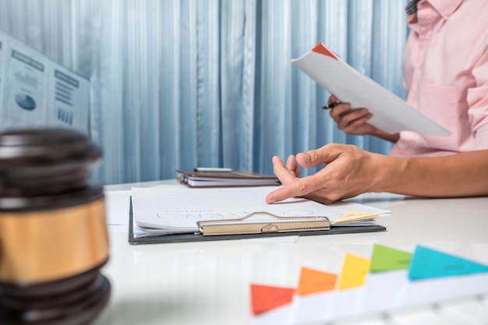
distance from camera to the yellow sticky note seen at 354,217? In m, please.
0.616 m
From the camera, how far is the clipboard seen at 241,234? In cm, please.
57.4 cm
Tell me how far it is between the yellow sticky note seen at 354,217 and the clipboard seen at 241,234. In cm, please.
11.5 cm
